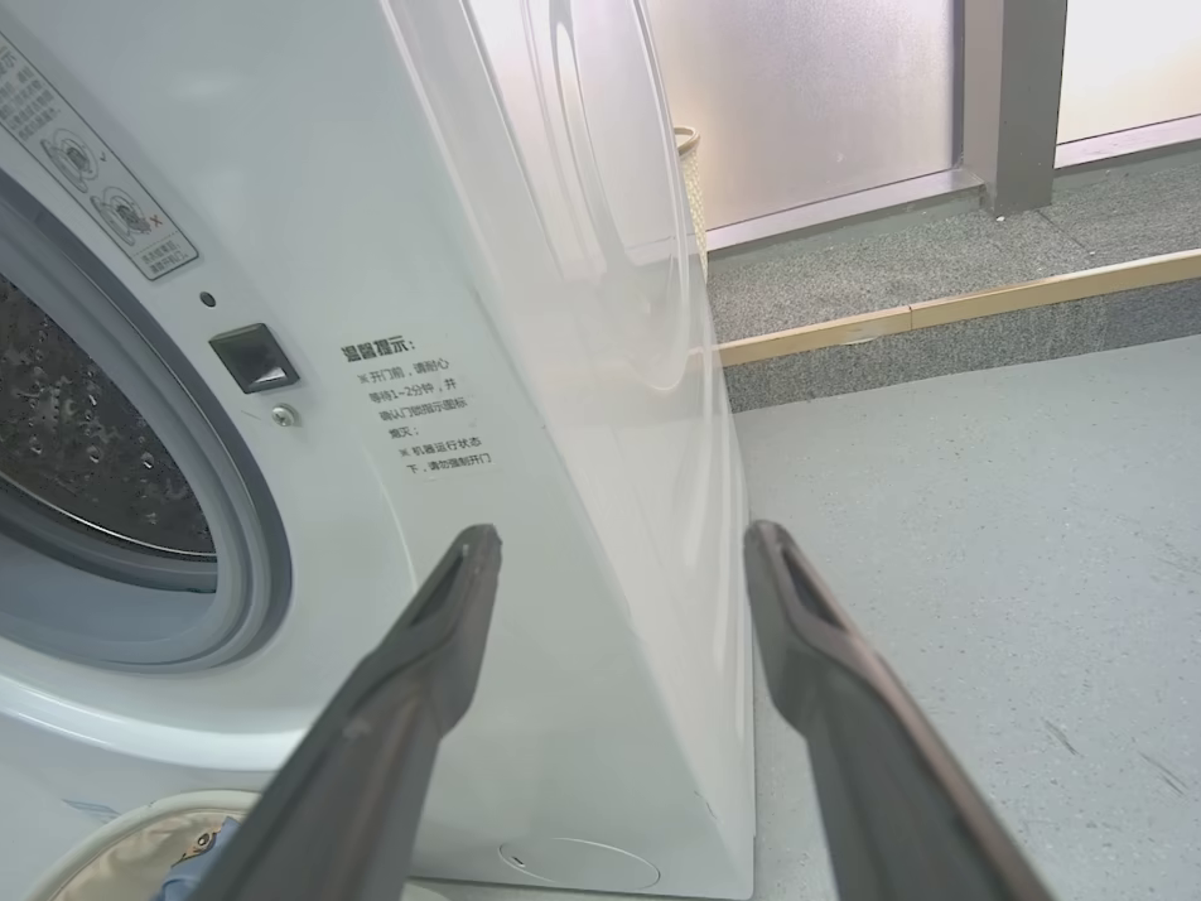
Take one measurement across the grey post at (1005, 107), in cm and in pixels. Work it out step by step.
True size: about 14.2 cm
Opposite edges: (961, 107), (1059, 107)
Size in the image = 1059 - 961 = 98 px
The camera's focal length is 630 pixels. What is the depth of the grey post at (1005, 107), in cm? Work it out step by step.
Depth = focal length * true size / size in the image = 630 * 14.2 / 98 = 91.3 cm
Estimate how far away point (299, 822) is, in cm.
5.8
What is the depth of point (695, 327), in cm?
52.4
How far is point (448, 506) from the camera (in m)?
0.218
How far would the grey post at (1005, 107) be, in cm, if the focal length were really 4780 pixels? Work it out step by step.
Depth = focal length * true size / size in the image = 4780 * 14.2 / 98 = 692.6 cm
